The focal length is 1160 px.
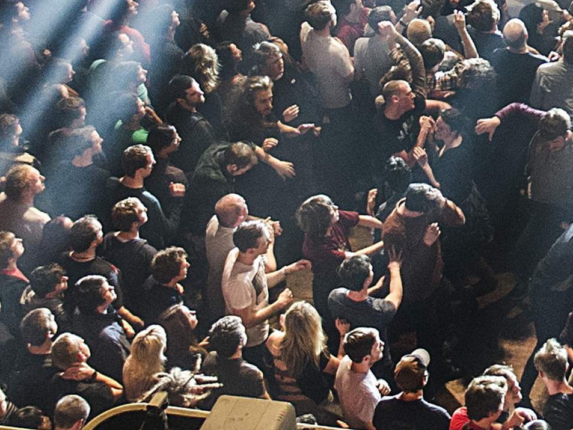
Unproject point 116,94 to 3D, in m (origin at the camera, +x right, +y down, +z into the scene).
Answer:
(-1.32, -0.94, 9.05)

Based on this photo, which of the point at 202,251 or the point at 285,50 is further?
the point at 285,50

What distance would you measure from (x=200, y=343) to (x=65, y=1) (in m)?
5.64

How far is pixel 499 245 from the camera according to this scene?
336 inches

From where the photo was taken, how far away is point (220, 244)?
7.69m

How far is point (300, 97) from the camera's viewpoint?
32.1 feet

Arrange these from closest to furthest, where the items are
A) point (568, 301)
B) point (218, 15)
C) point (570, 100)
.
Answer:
point (568, 301)
point (570, 100)
point (218, 15)

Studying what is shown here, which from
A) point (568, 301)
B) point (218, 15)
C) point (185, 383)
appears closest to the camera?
point (185, 383)

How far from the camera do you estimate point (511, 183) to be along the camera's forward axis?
8.49 metres

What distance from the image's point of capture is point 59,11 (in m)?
11.8

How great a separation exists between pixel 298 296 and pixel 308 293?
3.6 inches

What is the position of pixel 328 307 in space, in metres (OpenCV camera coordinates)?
(0.26, 0.57, 7.20)

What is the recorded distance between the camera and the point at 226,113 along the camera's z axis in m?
9.36

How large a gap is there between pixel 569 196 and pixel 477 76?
1.33m

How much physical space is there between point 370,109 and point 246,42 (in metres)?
1.48

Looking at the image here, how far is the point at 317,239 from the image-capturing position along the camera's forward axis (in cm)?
759

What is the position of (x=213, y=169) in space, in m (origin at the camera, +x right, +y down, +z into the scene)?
(-0.53, -0.33, 8.45)

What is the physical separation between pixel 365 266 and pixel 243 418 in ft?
6.57

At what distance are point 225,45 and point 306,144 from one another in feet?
4.46

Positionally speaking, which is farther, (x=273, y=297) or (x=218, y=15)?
(x=218, y=15)

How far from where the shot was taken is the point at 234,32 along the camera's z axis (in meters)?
10.6

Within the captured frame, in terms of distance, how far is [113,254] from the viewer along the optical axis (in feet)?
24.9

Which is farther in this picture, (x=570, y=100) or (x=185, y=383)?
(x=570, y=100)
